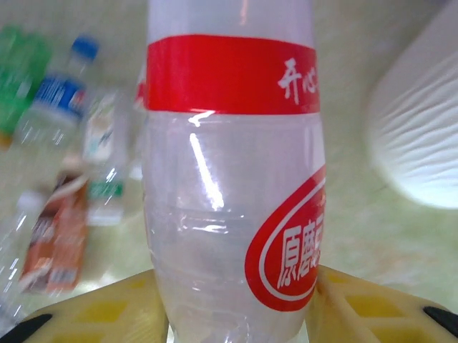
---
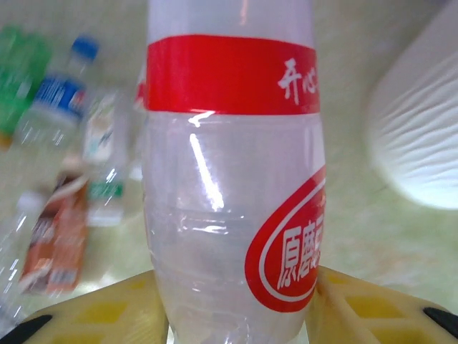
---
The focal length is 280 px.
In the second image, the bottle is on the left.
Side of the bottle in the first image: left.
